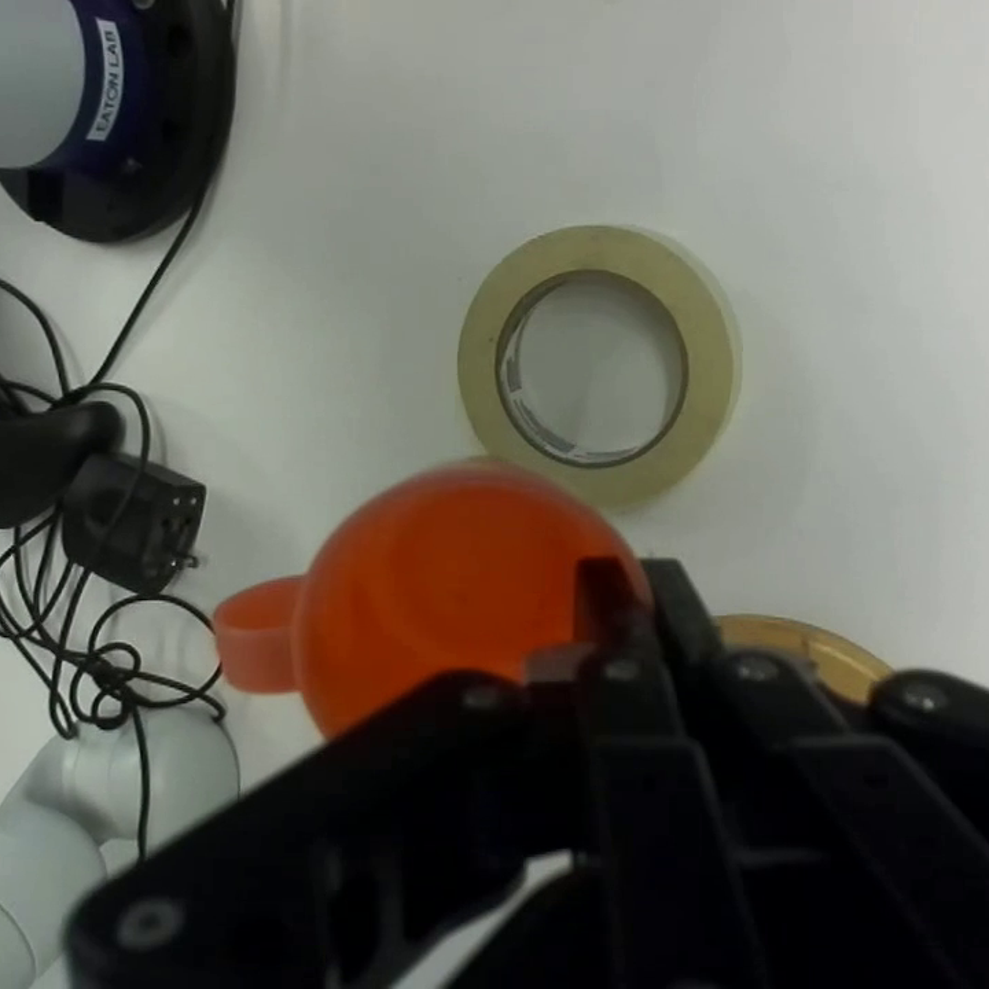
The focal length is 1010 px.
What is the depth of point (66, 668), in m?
0.579
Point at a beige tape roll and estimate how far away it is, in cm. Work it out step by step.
Position in the image: (616, 478)
Opposite edges: (475, 297), (724, 421)
Span in pixels = √((724 - 475)² + (421 - 297)²) = 278 px
Physical span ≈ 11.3 cm
Depth = focal length · physical span / span in pixels = 1010 · 11.3 / 278 = 41.1 cm
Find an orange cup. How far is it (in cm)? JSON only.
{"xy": [432, 592], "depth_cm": 17.3}
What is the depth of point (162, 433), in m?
0.535
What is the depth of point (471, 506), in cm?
17.6
